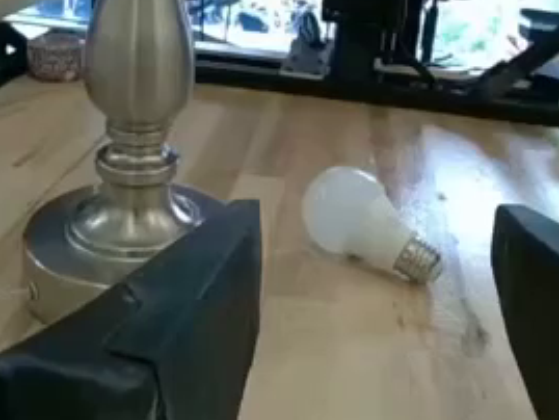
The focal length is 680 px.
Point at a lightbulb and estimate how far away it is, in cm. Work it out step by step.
Pixel: (356, 225)
Edge pixels: (314, 179), (417, 282)
Size in the image = sqrt((417 - 314)^2 + (282 - 179)^2) = 146 px
Real size: about 9.5 cm
Distance = focal length * real size / size in the image = 680 * 9.5 / 146 = 44.2 cm
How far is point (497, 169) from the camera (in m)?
0.62
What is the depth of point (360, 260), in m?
0.46
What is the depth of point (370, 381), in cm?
36.9
